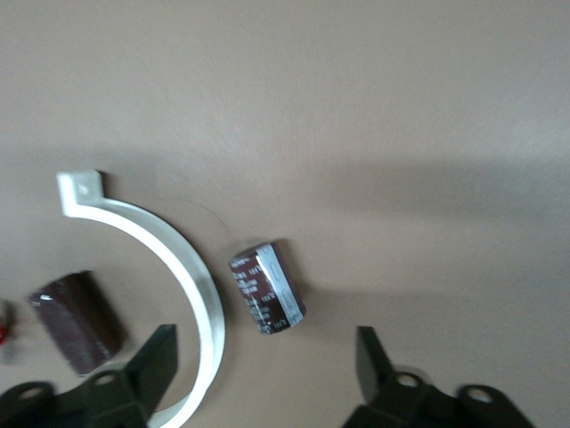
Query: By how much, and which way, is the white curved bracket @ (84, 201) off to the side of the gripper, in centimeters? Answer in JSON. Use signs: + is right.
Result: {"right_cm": -11.0}
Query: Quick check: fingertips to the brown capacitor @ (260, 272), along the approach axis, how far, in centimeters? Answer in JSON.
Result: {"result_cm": 1.8}
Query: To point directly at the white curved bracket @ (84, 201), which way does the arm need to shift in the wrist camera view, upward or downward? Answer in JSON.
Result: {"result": "up"}
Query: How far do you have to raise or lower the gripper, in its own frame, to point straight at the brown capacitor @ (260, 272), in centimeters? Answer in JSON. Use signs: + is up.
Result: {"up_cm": 3.3}
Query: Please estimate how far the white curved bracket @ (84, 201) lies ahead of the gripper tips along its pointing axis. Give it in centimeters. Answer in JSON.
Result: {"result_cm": 4.4}
